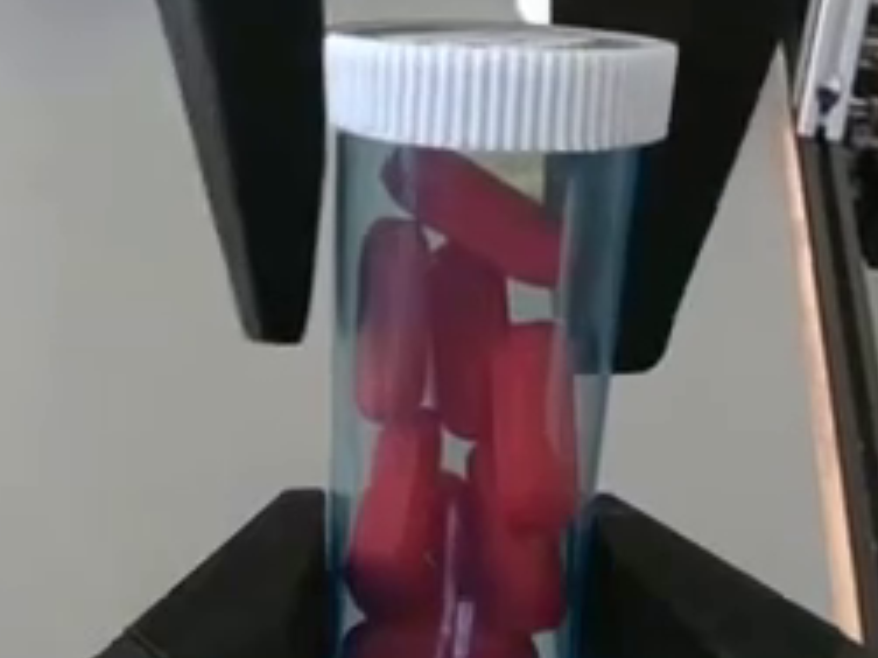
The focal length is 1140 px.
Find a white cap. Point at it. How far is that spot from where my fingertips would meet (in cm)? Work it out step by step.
Where the fingertips would meet: at (450, 543), depth ~ 11.0 cm
White cap: at (442, 85), depth ~ 8.0 cm
Ahead = object depth - fingertip depth = 8.0 - 11.0 = -3.0 cm
Right of the fingertips ~ -0.3 cm
Down from the fingertips ~ -3.7 cm
Total distance = sqrt(ahead**2 + right**2 + down**2) = sqrt((-3.0)**2 + (-0.3)**2 + (-3.7)**2) = 4.8 cm
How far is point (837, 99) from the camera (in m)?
0.498
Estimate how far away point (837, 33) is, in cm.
49.3
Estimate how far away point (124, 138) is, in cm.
46.6
